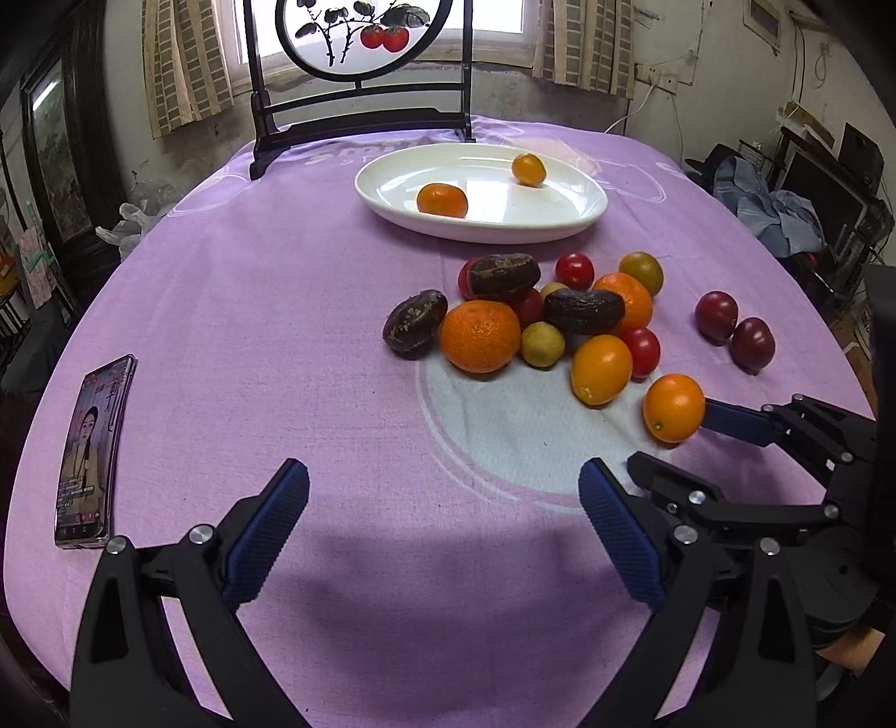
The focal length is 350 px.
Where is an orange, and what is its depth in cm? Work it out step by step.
Location: (480, 332)
Opposite edges: (439, 336), (520, 336)
Apparent size = 520 − 439 = 81 px
Actual size ≈ 4.3 cm
Depth = focal length × actual size ÷ apparent size = 350 × 4.3 ÷ 81 = 18.6 cm
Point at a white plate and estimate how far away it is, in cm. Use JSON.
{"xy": [508, 213], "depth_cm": 30.7}
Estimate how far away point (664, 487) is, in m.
0.117
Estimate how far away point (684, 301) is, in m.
0.244
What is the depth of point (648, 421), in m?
0.162
